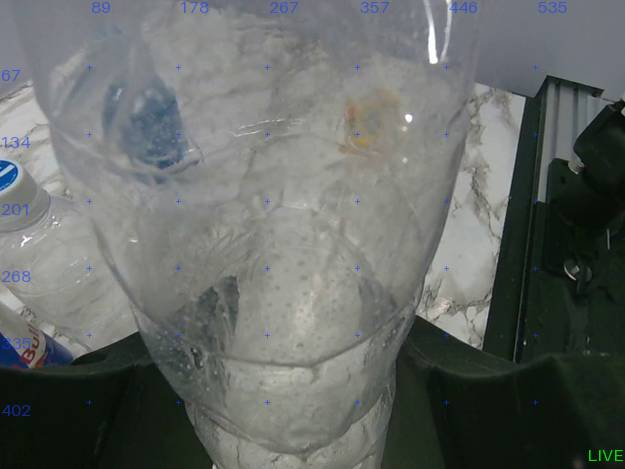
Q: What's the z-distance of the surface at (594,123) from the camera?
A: Roughly 38.8 centimeters.
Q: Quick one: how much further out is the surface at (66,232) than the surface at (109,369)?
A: Roughly 15.1 centimeters.
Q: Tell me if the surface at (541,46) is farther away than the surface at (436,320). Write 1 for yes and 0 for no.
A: 1
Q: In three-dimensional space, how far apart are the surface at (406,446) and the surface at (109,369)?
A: Roughly 5.8 centimeters.
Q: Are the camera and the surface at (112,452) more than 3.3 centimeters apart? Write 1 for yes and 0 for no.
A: 1
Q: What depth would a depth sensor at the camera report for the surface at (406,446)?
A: Roughly 7.7 centimeters.
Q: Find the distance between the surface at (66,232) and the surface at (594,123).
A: Roughly 47.6 centimeters.
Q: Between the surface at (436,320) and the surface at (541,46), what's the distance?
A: Roughly 52.1 centimeters.
